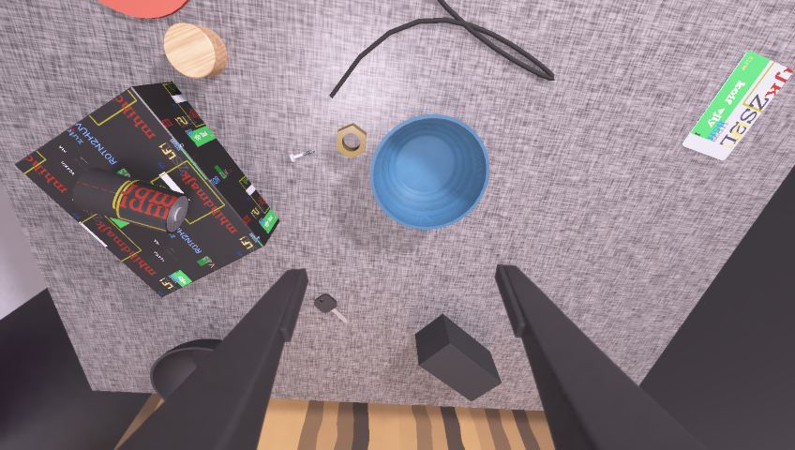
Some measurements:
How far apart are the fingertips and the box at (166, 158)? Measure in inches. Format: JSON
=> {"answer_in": 9.3}
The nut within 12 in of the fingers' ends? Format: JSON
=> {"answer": true}
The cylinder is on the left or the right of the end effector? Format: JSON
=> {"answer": "left"}
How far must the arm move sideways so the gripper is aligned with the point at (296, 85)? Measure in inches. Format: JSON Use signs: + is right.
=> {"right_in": -3.4}
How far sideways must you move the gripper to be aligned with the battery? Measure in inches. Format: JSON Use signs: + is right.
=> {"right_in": -7.6}
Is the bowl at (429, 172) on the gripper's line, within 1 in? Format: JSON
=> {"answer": false}
